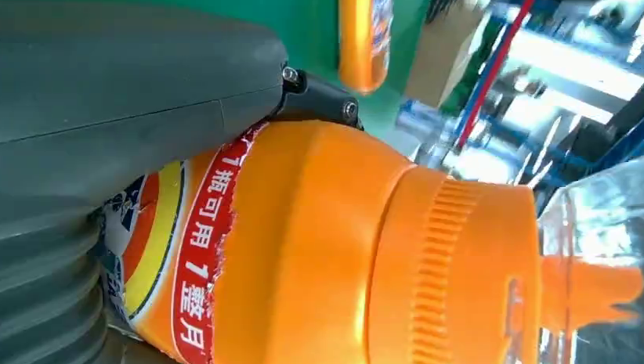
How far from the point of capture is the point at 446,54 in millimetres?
811

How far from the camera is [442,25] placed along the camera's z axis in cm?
79.4

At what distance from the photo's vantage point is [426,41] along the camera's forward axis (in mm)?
816

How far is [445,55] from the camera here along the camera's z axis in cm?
81.3

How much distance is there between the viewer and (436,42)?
80.8 cm
